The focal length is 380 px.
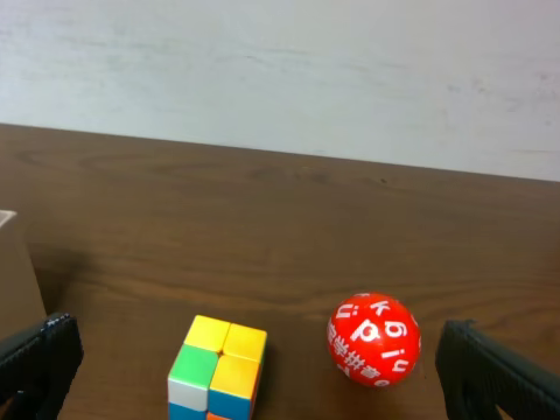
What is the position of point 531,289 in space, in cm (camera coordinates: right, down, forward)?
(25.6, 8.2, 40.3)

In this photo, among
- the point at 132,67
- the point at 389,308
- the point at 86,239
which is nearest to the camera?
the point at 389,308

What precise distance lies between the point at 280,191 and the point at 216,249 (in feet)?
0.494

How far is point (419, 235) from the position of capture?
1.516ft

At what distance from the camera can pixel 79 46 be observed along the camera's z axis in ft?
1.720

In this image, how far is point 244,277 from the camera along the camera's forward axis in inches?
14.09

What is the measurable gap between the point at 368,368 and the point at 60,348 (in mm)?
209

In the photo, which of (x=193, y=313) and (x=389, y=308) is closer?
(x=389, y=308)

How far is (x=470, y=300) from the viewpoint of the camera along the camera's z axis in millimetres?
375

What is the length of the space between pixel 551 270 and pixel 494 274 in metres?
0.076

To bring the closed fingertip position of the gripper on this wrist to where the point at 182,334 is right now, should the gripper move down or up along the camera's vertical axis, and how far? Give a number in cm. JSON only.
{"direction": "down", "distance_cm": 6.3}

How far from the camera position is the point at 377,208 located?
0.504 meters

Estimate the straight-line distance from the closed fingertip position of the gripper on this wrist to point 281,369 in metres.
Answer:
0.204

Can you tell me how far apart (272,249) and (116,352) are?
18.4 centimetres

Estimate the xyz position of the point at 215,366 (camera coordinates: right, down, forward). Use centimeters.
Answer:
(-3.8, 9.1, 21.7)

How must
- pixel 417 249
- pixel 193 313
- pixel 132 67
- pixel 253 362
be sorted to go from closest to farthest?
pixel 253 362
pixel 193 313
pixel 417 249
pixel 132 67

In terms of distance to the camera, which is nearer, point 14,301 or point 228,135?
point 14,301

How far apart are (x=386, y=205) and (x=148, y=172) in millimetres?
322

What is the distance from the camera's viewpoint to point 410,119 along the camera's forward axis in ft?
1.953

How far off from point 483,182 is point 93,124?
2.055ft

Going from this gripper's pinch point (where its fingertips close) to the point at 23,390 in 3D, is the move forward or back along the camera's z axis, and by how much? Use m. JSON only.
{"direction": "back", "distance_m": 0.019}

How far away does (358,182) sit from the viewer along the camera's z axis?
1.838 ft

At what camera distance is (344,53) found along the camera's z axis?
21.30 inches

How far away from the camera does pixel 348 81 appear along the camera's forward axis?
56.2 cm

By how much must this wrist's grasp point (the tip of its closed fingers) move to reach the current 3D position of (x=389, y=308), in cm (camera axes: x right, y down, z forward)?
(7.9, 3.1, 16.2)

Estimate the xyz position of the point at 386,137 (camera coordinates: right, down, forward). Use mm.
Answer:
(167, -115, 610)

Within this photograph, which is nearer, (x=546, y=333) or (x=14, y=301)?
(x=14, y=301)
